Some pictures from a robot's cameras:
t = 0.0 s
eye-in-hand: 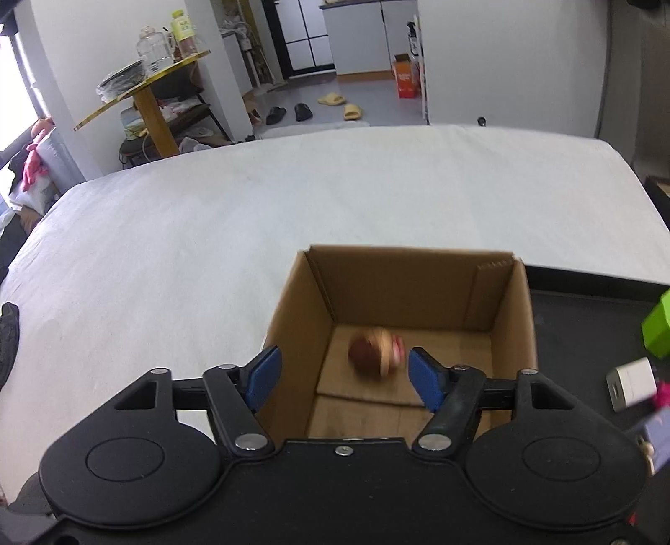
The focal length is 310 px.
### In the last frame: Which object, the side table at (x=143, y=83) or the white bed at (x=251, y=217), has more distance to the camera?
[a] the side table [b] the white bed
a

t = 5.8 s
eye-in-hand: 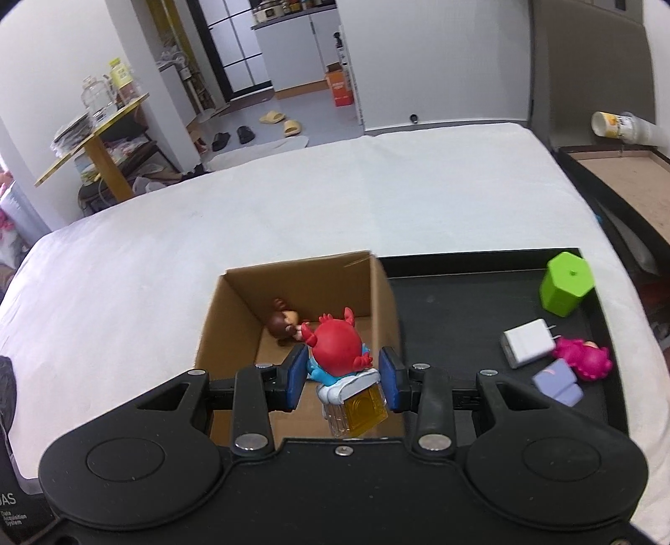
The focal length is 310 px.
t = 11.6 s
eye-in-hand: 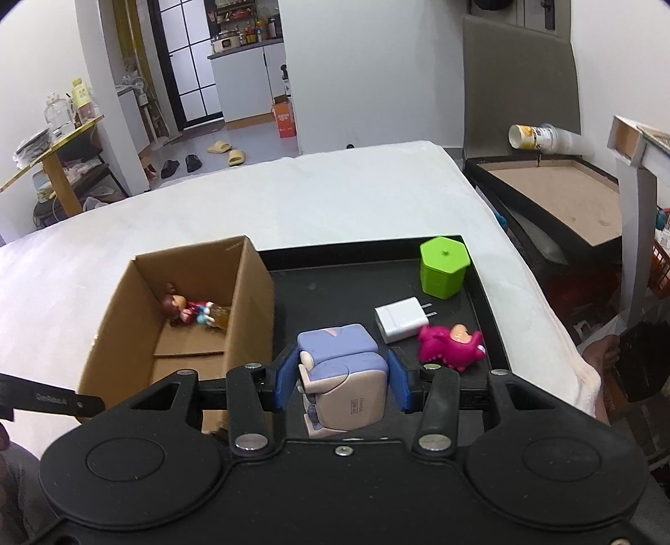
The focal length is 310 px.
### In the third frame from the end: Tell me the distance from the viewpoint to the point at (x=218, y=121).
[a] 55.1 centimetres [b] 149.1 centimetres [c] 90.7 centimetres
b

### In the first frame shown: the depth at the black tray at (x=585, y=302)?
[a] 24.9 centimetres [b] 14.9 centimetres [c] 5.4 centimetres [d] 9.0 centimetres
a

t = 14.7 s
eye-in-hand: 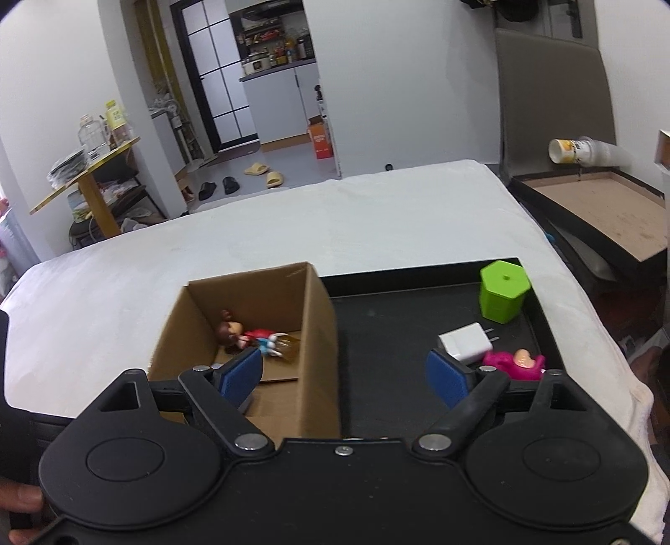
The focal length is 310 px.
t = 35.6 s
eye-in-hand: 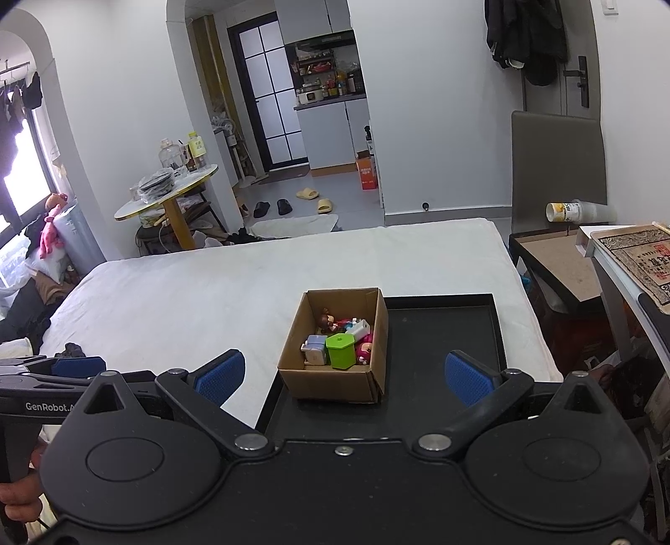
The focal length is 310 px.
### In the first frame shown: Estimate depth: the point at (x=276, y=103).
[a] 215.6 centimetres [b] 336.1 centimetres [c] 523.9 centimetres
a

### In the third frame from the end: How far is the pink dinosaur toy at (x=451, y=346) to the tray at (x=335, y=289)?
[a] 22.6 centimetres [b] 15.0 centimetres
b

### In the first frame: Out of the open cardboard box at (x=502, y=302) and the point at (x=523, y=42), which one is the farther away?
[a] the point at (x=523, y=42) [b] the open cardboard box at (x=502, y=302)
a

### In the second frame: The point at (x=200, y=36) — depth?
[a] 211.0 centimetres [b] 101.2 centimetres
a

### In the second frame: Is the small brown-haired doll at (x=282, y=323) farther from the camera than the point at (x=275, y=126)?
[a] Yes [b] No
b

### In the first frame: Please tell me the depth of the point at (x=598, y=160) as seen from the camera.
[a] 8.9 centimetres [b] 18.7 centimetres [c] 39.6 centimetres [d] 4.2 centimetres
c

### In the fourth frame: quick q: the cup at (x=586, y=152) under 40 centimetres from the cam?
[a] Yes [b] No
b

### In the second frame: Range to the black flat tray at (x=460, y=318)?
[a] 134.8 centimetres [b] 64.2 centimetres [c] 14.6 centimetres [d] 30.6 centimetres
d

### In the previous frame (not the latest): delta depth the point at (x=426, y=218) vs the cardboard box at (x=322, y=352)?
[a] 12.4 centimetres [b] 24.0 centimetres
b

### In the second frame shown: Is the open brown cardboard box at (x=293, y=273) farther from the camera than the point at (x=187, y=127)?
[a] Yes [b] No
b

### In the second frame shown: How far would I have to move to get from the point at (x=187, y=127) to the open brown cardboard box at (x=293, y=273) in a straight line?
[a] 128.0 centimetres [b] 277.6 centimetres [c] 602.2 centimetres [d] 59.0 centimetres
b

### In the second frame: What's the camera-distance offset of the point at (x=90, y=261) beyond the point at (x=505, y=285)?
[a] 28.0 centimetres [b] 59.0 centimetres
a

